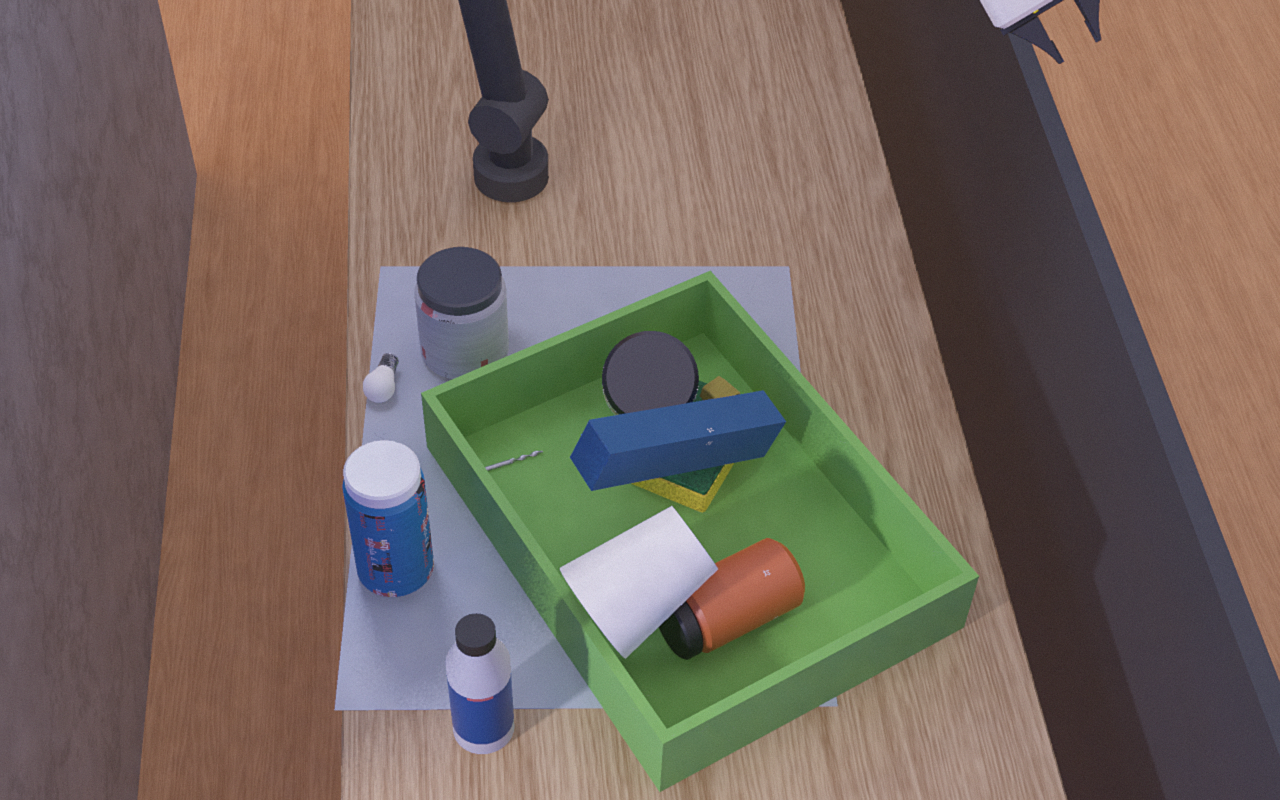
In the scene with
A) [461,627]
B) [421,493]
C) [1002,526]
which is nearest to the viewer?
[461,627]

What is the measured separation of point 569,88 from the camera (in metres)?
1.916

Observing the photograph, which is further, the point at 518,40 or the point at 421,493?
the point at 518,40

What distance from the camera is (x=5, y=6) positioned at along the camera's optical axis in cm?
188.0

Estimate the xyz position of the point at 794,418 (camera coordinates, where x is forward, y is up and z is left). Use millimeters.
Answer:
(1577, -17, -139)

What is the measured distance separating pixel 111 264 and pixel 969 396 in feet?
3.770

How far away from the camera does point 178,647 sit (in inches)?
96.26

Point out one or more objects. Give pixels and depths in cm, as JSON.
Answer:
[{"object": "cup", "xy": [639, 578], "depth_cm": 134.7}, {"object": "can", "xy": [649, 373], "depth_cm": 153.3}]

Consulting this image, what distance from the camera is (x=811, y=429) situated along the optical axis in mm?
1556

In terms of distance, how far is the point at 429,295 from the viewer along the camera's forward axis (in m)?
1.565

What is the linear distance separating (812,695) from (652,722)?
5.89 inches

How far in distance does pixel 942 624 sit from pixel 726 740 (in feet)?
0.696

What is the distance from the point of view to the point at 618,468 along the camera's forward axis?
1426mm

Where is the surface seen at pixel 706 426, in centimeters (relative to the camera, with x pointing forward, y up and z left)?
(147.1, -2.2, -5.6)

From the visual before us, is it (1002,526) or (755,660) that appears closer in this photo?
(755,660)

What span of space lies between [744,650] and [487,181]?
0.592 meters

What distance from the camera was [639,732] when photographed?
1349 millimetres

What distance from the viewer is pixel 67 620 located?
1.986 metres
